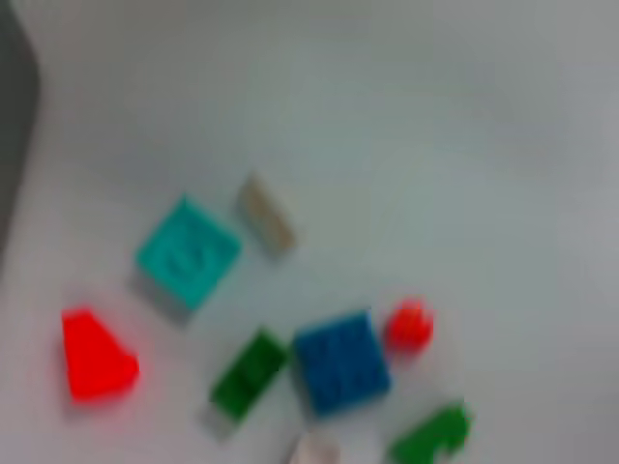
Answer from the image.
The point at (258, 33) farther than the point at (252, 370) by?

around 4.7 cm

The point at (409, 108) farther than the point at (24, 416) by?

around 3.7 cm

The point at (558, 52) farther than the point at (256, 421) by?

around 4.4 cm

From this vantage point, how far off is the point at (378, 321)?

around 23.2 cm

